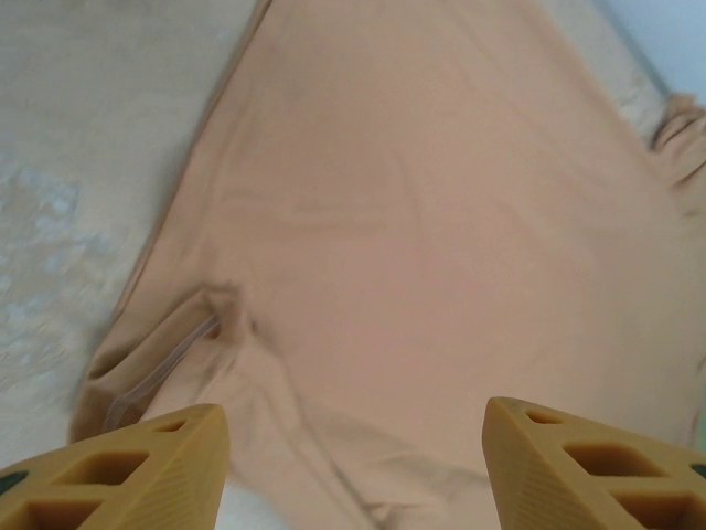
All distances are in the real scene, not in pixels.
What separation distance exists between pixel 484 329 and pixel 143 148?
0.235 m

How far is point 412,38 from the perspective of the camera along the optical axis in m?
0.267

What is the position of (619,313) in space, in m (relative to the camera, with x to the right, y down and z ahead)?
(0.252, 0.047, 0.397)

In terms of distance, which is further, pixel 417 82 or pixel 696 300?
pixel 696 300

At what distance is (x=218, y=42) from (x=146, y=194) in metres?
0.081

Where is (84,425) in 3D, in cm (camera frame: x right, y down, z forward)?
(-10.6, 6.5, 17.0)

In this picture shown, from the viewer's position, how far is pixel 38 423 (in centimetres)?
16.2

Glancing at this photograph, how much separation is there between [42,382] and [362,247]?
0.159 meters

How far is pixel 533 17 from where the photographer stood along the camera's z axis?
1.098ft

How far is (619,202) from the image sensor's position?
401 millimetres

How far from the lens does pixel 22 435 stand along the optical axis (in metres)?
0.160

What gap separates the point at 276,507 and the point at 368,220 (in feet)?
0.516

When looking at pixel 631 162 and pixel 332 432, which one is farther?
pixel 631 162

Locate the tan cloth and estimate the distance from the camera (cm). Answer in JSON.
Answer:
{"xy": [419, 221], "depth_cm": 26.8}

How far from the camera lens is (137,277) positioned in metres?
0.182

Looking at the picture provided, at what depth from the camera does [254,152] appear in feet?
0.691

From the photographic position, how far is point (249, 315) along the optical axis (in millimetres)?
208

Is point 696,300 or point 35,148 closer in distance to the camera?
point 35,148
